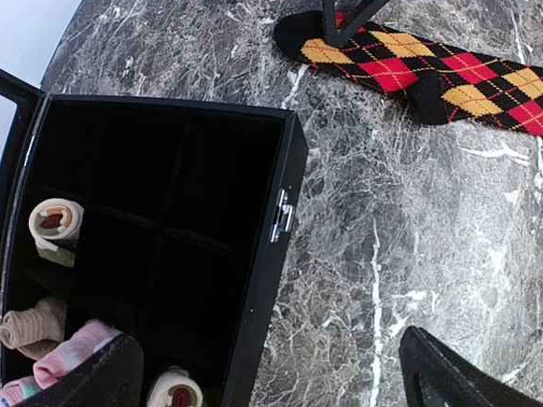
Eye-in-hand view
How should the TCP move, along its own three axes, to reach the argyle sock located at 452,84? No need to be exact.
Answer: 6 inches right, 3 inches up, 7 inches forward.
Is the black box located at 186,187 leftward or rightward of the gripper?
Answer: Left.
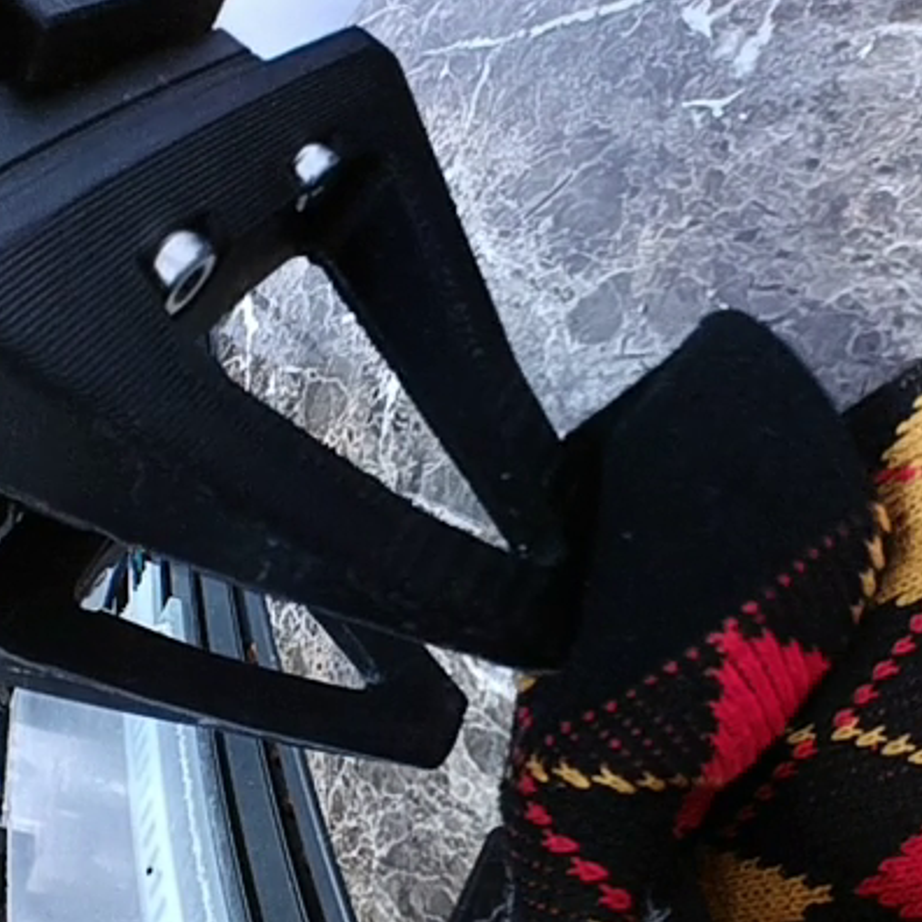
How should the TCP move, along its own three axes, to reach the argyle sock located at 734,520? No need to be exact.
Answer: 1 inch right, 2 inches up, 0 inches forward.
